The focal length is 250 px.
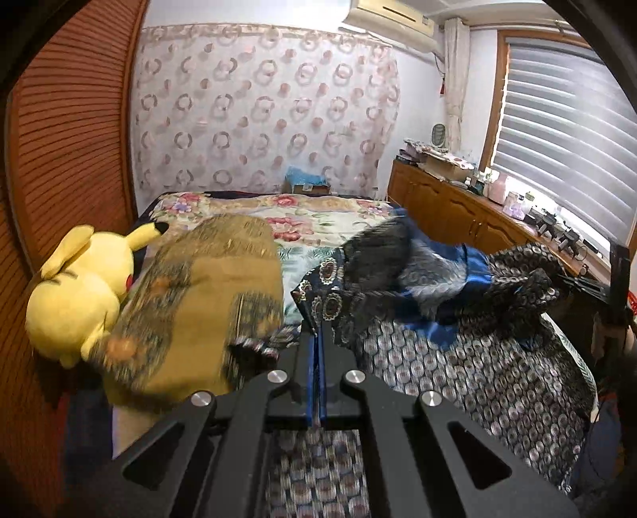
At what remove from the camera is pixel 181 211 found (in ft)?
3.474

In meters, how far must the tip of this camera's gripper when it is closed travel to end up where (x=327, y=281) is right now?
0.037

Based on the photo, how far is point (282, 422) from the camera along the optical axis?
0.208 ft

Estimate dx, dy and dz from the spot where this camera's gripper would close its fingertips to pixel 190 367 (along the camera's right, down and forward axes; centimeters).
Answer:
(-9.7, 4.4, 2.9)

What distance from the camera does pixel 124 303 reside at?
1.546 ft

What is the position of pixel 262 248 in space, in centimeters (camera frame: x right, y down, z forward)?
(-6.8, -2.1, 30.4)

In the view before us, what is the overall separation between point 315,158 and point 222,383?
6.845 ft

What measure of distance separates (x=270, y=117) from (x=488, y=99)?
6.186ft

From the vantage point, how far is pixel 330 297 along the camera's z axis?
149mm

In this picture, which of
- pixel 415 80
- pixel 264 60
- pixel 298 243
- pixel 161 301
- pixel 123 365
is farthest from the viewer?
pixel 415 80

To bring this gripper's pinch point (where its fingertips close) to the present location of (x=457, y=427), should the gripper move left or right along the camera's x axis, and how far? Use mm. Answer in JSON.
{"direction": "right", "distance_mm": 41}

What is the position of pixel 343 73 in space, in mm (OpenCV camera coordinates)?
(232, -1608, 1584)

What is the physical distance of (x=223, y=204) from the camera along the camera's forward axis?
1.214 meters

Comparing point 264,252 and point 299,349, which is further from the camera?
point 264,252

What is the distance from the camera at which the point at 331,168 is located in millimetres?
2055

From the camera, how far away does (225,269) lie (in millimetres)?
255

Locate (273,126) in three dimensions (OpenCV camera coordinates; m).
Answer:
(-0.347, -1.116, 1.740)

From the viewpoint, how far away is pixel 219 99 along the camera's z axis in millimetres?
1469

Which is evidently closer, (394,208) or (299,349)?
(299,349)

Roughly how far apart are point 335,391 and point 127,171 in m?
1.250

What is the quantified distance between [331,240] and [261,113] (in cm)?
133.5

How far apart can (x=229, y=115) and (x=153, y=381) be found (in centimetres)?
198.6

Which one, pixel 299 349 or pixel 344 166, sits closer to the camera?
pixel 299 349

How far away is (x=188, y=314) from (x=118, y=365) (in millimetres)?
85

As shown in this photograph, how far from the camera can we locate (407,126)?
2003 mm

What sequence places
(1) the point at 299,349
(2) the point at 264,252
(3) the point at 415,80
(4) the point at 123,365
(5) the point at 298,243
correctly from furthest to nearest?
1. (3) the point at 415,80
2. (5) the point at 298,243
3. (2) the point at 264,252
4. (4) the point at 123,365
5. (1) the point at 299,349

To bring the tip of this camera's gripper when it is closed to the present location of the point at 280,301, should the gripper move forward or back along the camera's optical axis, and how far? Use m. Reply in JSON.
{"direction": "forward", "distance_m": 0.116}
